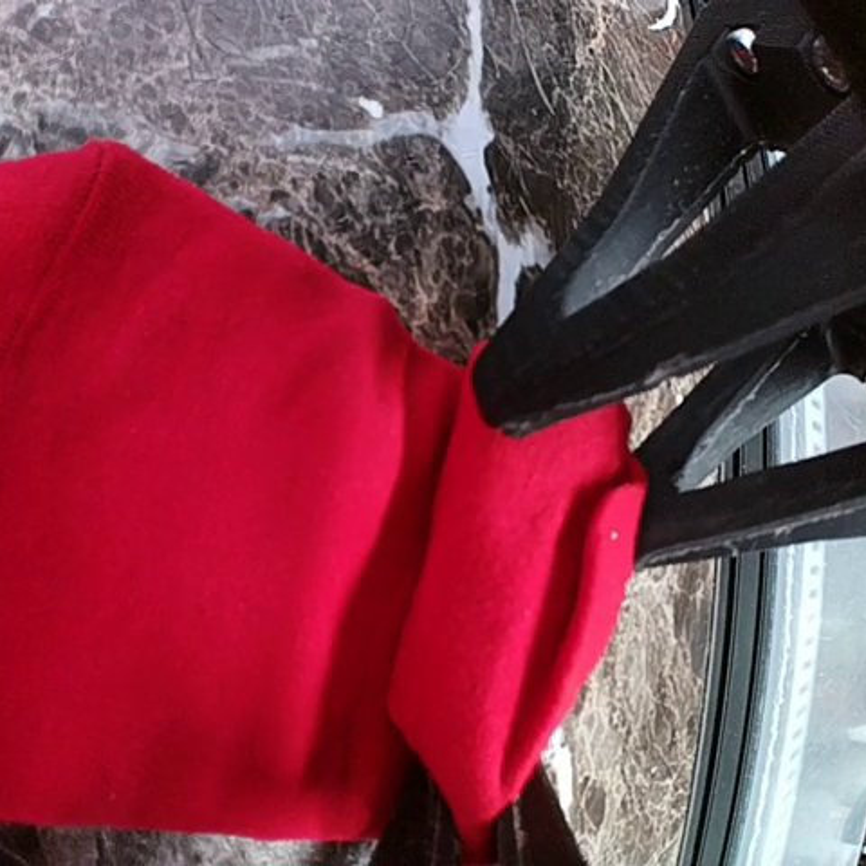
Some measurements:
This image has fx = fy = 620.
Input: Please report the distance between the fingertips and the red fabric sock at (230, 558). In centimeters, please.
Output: 5.1 centimeters
